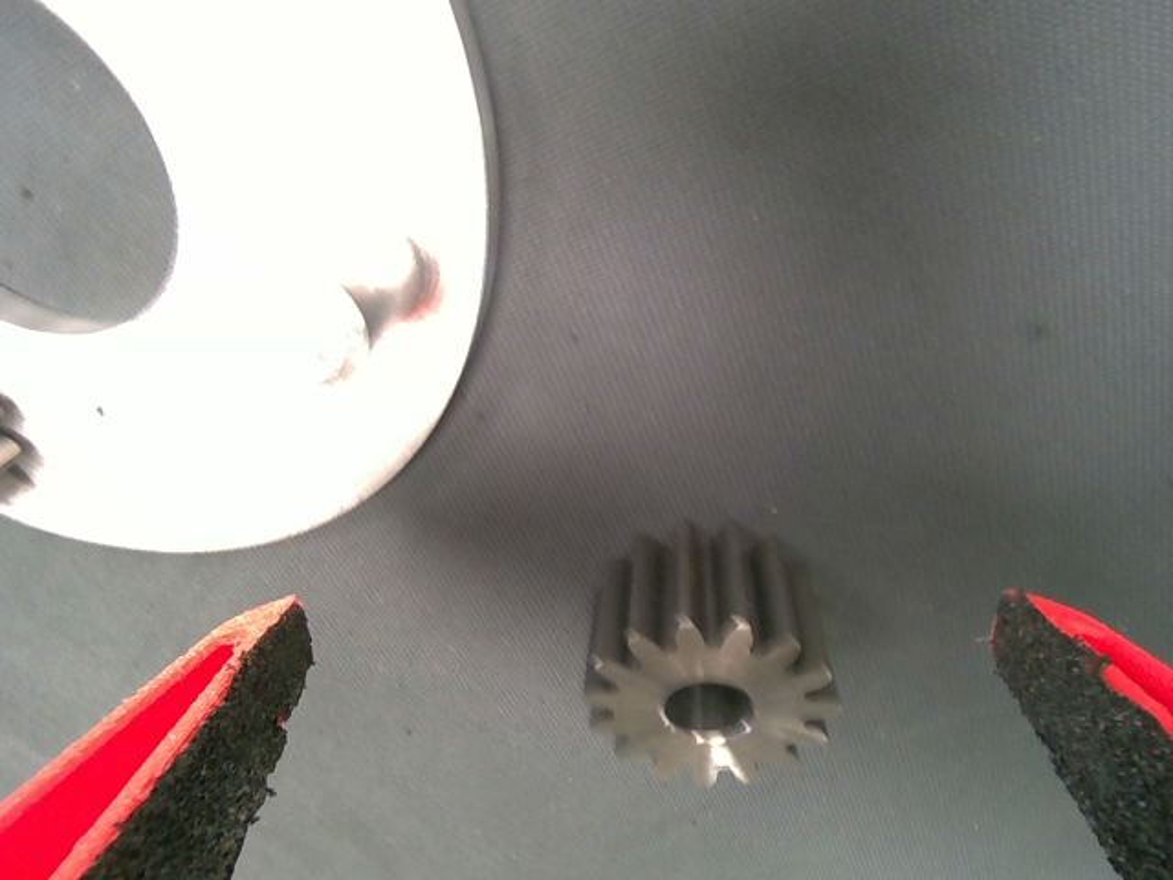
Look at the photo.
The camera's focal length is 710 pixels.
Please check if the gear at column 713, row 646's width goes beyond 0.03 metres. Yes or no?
yes
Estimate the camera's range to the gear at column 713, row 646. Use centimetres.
10.7 centimetres.
